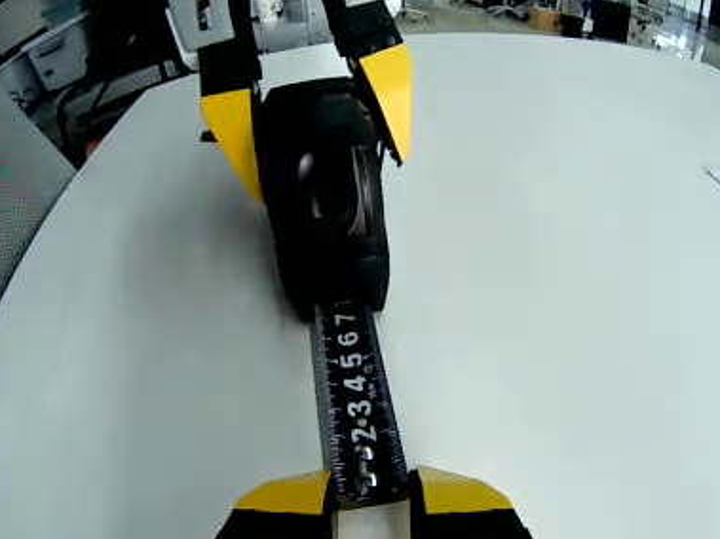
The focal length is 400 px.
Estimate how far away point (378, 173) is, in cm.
14.6
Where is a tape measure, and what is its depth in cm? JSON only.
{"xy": [360, 433], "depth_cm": 12.3}
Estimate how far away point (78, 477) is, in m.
0.12
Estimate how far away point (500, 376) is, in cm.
14.8
